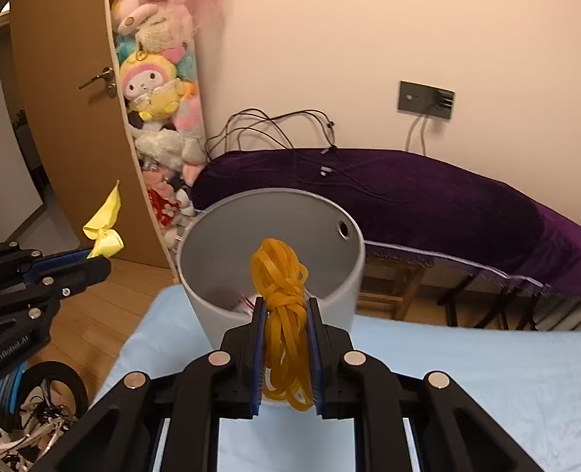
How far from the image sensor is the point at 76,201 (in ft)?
3.86

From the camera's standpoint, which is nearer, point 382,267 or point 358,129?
point 358,129

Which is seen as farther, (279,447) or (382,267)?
(382,267)

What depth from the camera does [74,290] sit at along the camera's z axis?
12.1 centimetres

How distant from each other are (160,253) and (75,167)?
62.4 cm

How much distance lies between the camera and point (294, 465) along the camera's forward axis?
33.0 cm

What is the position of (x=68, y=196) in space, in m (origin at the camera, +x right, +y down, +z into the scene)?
(-1.240, -0.227, 1.172)

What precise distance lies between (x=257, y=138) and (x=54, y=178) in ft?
4.12

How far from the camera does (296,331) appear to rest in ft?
0.35

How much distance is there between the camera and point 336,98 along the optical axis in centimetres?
73.5

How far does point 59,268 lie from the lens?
0.388ft

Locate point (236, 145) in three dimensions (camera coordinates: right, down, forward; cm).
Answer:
(-18.6, -31.5, 91.0)

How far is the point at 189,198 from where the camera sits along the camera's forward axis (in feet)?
2.77

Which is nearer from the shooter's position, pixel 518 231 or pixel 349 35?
pixel 518 231

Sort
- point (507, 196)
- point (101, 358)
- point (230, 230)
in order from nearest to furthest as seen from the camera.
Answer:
point (230, 230) → point (507, 196) → point (101, 358)

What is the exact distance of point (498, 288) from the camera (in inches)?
38.13

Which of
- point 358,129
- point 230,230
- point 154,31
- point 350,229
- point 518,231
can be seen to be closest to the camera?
point 350,229

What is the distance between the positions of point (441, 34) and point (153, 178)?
944mm

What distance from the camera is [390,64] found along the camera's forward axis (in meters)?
0.63

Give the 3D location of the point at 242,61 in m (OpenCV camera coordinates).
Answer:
(-0.144, -0.537, 0.719)

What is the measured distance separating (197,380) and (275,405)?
0.43 metres

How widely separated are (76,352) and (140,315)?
41.5cm

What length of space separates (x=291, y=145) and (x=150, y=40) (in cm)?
53.7
